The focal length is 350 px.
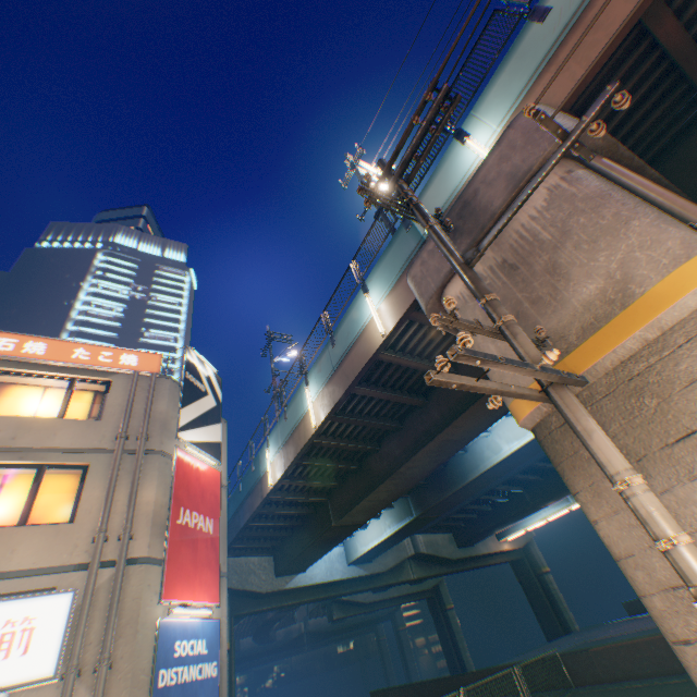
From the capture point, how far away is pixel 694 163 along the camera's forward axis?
7469 millimetres

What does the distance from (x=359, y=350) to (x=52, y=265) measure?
5646 cm

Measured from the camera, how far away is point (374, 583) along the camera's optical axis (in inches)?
1046

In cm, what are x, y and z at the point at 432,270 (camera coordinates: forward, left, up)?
(769, -186, 172)

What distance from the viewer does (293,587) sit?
22719mm

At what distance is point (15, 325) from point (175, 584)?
4644 centimetres

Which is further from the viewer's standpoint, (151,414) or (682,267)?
(151,414)

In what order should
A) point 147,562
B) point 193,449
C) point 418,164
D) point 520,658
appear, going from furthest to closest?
point 520,658 → point 193,449 → point 147,562 → point 418,164

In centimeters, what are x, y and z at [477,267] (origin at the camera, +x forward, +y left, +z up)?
(670, -248, 156)

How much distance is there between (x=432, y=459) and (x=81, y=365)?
13.1m

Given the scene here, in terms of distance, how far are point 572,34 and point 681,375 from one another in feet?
22.5

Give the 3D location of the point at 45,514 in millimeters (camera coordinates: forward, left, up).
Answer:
(9039, 7867, -4308)

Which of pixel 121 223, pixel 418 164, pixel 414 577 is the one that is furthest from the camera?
pixel 121 223

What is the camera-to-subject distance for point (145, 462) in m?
10.5

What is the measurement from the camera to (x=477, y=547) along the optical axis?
31.6 m

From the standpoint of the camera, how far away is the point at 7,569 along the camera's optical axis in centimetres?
768

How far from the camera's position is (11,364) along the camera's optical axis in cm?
1058

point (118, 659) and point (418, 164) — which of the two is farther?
point (118, 659)

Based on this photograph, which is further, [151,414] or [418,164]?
[151,414]

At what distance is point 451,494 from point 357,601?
28.3 meters

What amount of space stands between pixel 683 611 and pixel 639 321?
3.14m

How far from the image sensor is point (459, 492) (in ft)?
61.0

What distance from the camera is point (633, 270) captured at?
4461 mm
